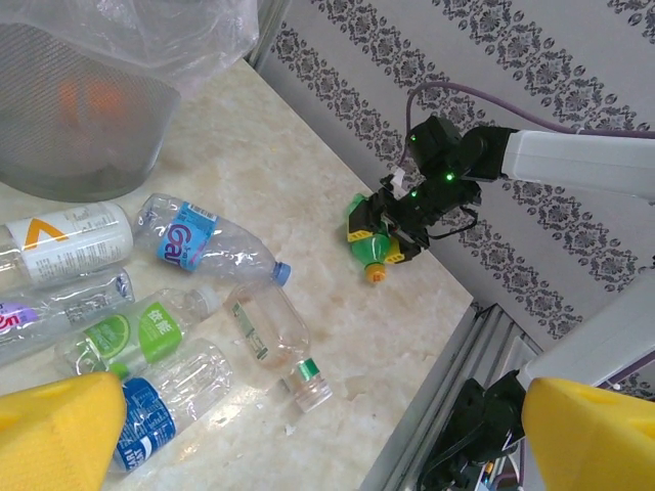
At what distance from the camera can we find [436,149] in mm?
546

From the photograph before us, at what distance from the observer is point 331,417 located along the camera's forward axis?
1.586 feet

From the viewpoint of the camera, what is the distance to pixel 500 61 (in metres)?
0.627

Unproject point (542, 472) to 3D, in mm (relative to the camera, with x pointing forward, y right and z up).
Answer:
(88, 49, -49)

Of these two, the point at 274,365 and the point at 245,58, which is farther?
the point at 245,58

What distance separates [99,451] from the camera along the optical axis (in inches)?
3.35

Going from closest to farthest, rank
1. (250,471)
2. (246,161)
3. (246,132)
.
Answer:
(250,471)
(246,161)
(246,132)

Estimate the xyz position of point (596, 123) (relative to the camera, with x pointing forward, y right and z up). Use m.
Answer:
(0.588, 0.407, 0.186)

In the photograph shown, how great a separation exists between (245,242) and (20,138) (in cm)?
25.3

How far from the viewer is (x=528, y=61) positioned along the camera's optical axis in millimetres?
605

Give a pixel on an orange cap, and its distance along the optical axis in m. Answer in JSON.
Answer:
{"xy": [377, 272], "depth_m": 0.622}

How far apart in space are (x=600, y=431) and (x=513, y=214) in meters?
0.710

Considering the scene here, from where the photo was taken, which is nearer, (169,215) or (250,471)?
(250,471)

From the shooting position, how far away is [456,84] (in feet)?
2.218

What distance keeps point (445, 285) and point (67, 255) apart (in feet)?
1.981

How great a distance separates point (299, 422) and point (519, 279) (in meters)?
0.512

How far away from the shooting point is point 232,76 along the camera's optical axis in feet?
2.614

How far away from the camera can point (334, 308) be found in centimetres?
58.5
